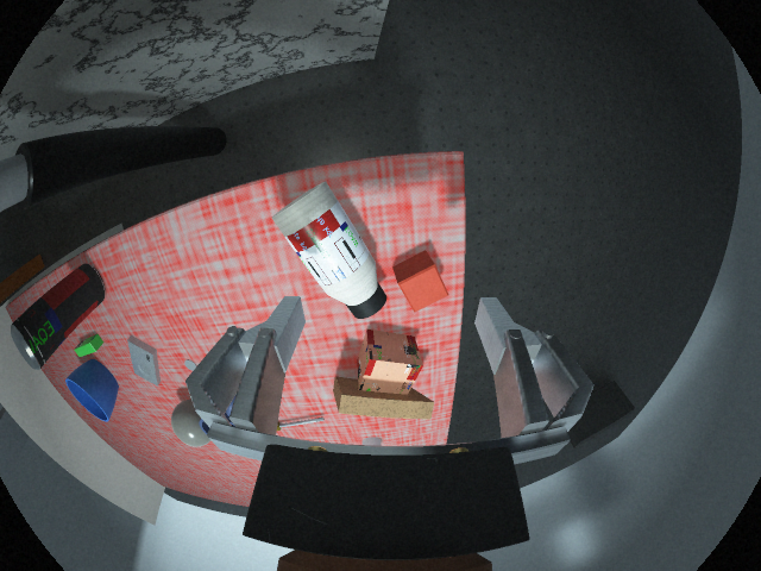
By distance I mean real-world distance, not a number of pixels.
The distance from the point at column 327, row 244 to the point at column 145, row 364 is 31 centimeters.
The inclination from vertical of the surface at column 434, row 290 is 90°.
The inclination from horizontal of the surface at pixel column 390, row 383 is 0°.
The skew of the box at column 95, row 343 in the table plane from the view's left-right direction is 14°.
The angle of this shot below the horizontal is 60°.
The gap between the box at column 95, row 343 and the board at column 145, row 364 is 7 centimeters.
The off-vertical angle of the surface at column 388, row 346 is 0°.
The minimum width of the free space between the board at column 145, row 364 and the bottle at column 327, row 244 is 25 centimeters.
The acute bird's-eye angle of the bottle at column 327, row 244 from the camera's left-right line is 62°.
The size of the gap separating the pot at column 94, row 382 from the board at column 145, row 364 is 9 centimeters.
